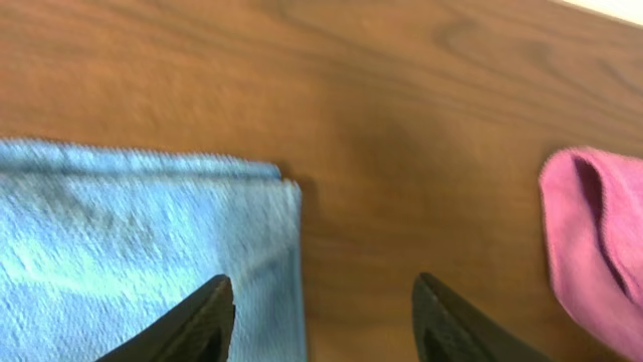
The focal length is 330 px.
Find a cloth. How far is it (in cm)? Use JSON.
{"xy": [590, 177], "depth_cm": 22.6}
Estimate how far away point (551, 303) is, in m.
0.199
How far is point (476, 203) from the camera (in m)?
0.212
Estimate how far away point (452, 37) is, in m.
0.261
